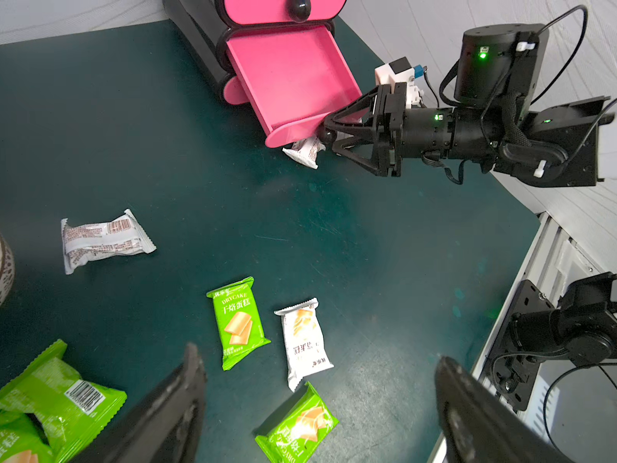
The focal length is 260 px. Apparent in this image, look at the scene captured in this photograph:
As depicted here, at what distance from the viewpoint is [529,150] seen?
224 mm

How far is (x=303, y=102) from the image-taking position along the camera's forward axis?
376 mm

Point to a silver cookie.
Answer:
(106,240)

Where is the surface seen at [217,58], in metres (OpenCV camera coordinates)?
(-0.119, -0.215, 0.343)

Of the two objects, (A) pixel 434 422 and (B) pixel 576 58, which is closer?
(A) pixel 434 422

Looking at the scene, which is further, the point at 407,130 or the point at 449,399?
the point at 407,130

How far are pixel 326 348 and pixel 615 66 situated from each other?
0.587m

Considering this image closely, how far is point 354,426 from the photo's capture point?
294 millimetres

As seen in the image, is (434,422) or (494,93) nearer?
(494,93)

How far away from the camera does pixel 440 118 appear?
268 millimetres

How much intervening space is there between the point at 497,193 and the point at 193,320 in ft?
1.939

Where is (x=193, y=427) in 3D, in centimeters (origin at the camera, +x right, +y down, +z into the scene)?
(-3.7, 6.0, 8.9)

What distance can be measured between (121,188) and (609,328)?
1.892ft

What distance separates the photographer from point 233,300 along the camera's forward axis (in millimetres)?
298

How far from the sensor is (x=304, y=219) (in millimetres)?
373

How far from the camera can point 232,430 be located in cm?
26.5

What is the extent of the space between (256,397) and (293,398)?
4.0 centimetres

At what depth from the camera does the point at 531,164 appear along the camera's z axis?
0.229 meters
